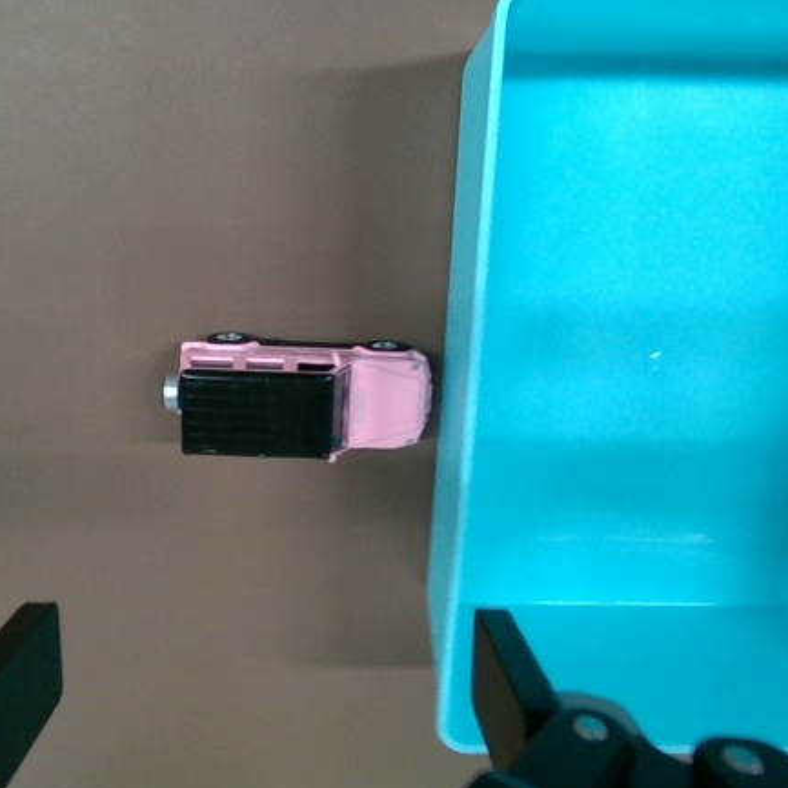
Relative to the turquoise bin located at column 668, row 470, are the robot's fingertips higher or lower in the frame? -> Lower
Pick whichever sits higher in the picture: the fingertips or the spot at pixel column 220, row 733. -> The fingertips
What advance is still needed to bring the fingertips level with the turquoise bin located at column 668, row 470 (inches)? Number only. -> 8.6
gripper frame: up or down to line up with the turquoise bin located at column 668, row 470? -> down
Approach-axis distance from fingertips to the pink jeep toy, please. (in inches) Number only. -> 6.9
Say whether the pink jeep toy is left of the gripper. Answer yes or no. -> Yes
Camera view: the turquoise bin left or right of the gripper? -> right
